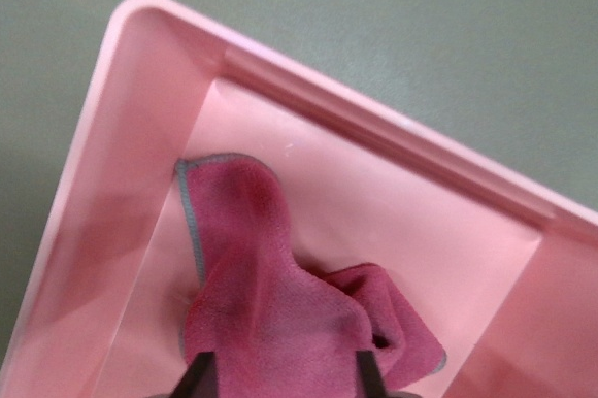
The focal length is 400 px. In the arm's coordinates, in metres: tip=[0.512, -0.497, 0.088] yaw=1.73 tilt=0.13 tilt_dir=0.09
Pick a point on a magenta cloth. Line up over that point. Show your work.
Magenta cloth: pixel (280, 325)
Where the gripper would land: (292, 312)
Offset right in the image ≈ -0.006 m
Offset up in the image ≈ -0.007 m
Image right, in the arm's axes = (cos(yaw), sin(yaw)) = (cos(1.73), sin(1.73)) = (-0.159, 0.987)
Image up, in the arm's axes = (-sin(yaw), cos(yaw)) = (-0.987, -0.159)
Move = offset right · image right + offset up · image up = -0.006 · (-0.159, 0.987) + (-0.007) · (-0.987, -0.159) = (0.008, -0.005) m
Target = tip + move = (0.512, -0.497) + (0.008, -0.005) = (0.520, -0.502) m
Length of the move = √(0.008² + (-0.005)²) = 0.009 m
Lined up to begin with (within 0.02 m)? 0.009 < 0.02, so yes
